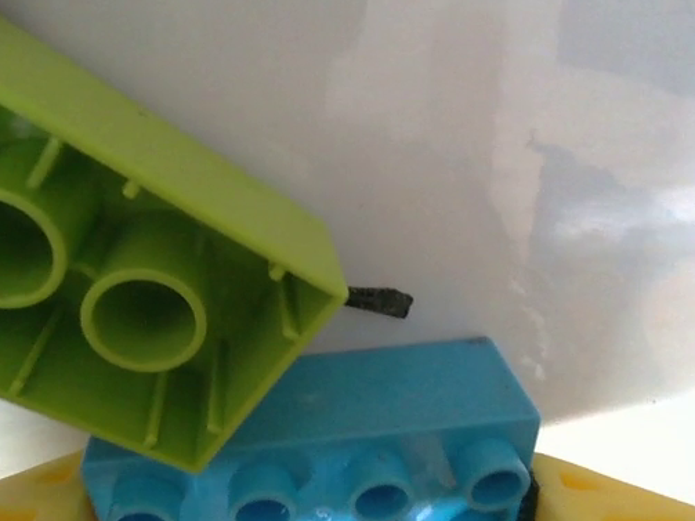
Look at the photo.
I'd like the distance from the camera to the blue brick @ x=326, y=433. 73mm
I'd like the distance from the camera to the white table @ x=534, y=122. 75mm
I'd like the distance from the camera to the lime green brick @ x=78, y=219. 58mm
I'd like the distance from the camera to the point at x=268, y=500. 75mm
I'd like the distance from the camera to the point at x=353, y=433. 73mm
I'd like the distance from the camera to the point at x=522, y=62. 71mm
